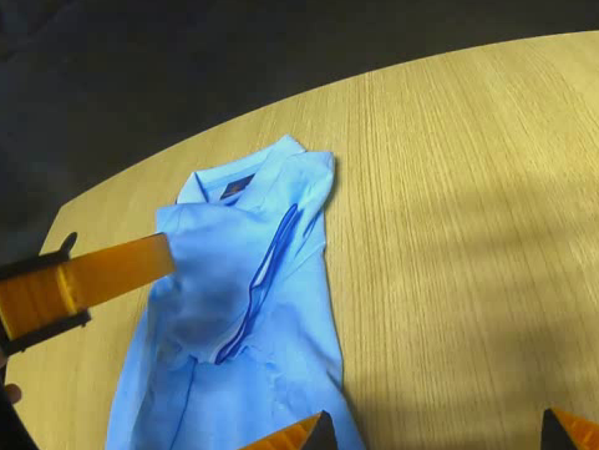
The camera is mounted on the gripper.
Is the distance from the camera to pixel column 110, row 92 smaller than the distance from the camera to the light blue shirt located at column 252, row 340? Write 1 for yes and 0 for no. 0
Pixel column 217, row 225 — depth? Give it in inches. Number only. 15.3
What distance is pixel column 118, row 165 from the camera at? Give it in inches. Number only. 25.8
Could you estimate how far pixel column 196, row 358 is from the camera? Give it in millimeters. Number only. 303
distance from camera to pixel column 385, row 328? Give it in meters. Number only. 0.247
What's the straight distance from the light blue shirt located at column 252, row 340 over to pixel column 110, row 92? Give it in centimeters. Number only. 46.8
